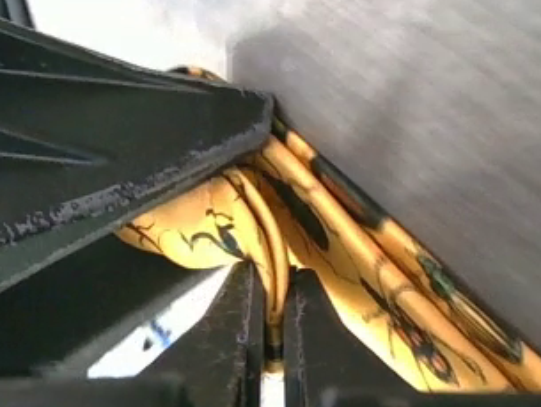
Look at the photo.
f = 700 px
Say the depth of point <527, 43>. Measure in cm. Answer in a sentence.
In this image, the depth of point <527, 43> is roughly 8.6 centimeters.
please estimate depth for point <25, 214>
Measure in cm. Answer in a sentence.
The depth of point <25, 214> is 13.1 centimeters.
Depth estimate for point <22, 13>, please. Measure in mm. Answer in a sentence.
In camera coordinates, point <22, 13> has a depth of 317 millimeters.
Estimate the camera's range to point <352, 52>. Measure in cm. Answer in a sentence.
Point <352, 52> has a depth from the camera of 11.9 centimeters.
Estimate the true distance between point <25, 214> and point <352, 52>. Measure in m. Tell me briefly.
Straight-line distance, point <25, 214> to point <352, 52>: 0.067 meters.
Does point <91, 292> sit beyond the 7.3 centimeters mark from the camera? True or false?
true
